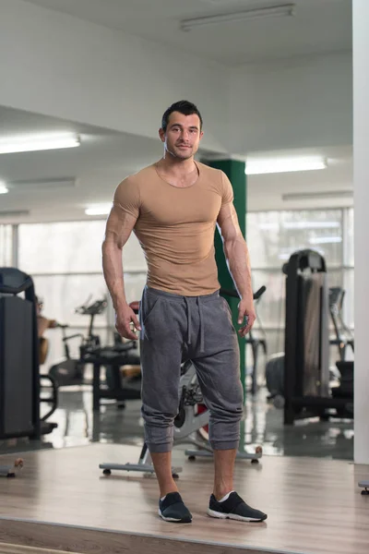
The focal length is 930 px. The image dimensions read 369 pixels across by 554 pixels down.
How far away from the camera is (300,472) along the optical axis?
4.71 m

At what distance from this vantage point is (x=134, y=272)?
49.9ft

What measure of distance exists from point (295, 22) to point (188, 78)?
1.24 metres

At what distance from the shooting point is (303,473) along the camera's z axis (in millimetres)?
4676

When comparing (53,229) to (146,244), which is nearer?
(146,244)

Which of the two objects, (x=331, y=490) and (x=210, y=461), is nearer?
(x=331, y=490)

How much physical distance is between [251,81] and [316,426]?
3351mm

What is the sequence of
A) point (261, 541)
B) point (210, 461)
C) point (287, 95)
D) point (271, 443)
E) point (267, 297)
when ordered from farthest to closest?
point (267, 297) > point (287, 95) > point (271, 443) > point (210, 461) > point (261, 541)

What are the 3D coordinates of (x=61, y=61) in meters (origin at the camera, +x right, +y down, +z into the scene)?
(-0.94, -1.65, 7.09)

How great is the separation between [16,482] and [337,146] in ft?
17.5

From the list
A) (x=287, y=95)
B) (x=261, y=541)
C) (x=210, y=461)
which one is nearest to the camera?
(x=261, y=541)

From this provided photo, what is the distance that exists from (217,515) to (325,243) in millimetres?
11082

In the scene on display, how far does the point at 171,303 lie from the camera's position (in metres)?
3.40

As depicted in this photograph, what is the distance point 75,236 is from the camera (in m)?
15.9

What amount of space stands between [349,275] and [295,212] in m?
1.38

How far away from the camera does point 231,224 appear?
11.6 feet

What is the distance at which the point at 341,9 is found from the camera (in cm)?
721

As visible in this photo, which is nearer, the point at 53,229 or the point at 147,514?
the point at 147,514

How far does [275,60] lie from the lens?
8773 millimetres

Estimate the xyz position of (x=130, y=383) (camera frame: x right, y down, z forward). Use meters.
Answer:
(-0.59, 1.17, 10.19)

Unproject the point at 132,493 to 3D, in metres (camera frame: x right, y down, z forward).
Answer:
(-0.23, 0.95, 4.05)

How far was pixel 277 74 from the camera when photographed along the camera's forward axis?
8859mm

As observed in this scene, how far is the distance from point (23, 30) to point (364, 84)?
282 cm
